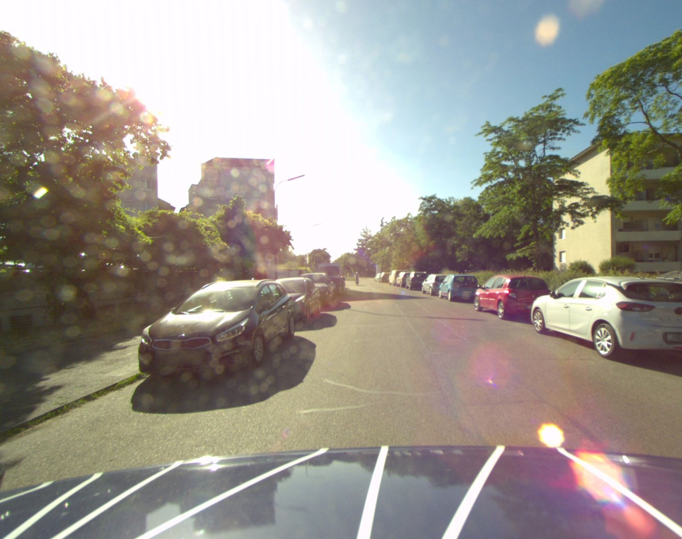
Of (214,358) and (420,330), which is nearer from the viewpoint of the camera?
(214,358)

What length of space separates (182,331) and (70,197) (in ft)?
22.7

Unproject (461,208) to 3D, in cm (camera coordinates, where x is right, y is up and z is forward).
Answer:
(1787, 895, 4838)

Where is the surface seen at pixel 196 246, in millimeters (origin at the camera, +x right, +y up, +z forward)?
(-6751, 1078, 17666)

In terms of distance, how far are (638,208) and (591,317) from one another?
31.4 m

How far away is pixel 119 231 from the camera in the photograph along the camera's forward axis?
1187 cm

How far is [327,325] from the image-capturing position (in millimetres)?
11395

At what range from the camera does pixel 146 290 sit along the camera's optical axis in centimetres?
1631

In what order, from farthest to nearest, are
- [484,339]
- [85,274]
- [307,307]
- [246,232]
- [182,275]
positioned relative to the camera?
[246,232], [182,275], [85,274], [307,307], [484,339]

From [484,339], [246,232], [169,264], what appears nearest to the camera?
[484,339]

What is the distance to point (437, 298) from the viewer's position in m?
20.8

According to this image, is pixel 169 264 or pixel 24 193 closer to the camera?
pixel 24 193

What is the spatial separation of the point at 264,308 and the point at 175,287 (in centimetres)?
1217

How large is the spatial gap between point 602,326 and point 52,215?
12.2 m

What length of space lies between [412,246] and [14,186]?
43253mm

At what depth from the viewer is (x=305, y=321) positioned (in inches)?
442

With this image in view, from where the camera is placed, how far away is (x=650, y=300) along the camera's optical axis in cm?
516

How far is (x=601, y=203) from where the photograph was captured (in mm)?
19211

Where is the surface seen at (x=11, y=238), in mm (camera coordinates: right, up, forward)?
(-7505, 713, 9074)

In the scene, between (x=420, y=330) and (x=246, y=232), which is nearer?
(x=420, y=330)

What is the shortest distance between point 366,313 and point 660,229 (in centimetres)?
3148

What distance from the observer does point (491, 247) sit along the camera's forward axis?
47.5 m

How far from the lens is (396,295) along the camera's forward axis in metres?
23.6
